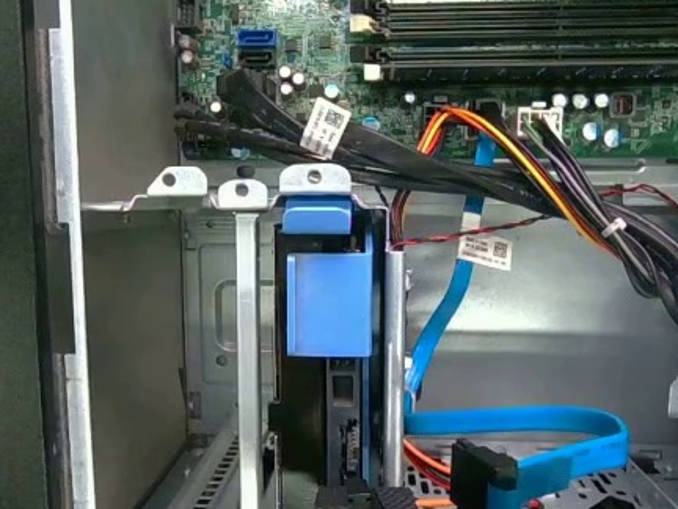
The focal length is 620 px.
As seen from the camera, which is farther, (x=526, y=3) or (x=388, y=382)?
(x=526, y=3)

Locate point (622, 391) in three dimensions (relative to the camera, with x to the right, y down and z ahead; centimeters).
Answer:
(14.3, 6.9, 31.3)

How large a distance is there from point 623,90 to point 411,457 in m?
0.19

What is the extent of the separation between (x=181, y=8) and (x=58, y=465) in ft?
0.70

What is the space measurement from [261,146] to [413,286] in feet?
0.37

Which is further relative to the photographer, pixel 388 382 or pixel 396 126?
pixel 396 126

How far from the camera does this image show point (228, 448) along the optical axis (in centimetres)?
29.0

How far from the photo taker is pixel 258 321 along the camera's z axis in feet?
0.53

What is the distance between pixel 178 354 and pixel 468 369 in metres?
0.15

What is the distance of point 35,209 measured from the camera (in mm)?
142

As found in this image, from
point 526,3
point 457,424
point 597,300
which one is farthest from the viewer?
point 597,300

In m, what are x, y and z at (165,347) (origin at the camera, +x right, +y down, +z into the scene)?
(-0.079, 0.043, 0.282)

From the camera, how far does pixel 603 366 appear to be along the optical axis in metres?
0.31

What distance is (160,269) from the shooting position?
27.8 centimetres

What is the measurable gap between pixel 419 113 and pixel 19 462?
21.3 cm

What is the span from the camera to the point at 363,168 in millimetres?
231

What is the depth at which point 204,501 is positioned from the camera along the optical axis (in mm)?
235

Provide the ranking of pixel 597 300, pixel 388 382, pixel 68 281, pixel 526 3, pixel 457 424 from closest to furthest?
pixel 68 281 < pixel 388 382 < pixel 457 424 < pixel 526 3 < pixel 597 300

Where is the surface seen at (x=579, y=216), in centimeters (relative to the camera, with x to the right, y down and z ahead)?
(8.9, -1.4, 23.3)

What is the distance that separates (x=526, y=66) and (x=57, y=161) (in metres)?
0.20

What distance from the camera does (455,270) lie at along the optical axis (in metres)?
0.25

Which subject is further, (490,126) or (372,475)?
(490,126)

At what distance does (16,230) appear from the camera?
141mm
